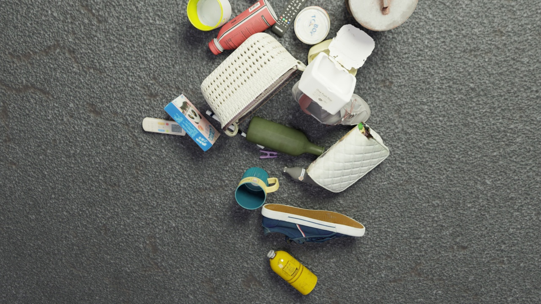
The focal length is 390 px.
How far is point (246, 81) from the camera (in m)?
0.861
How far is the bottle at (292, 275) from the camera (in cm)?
118.3
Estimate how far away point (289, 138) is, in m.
0.993
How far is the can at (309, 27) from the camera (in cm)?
92.7
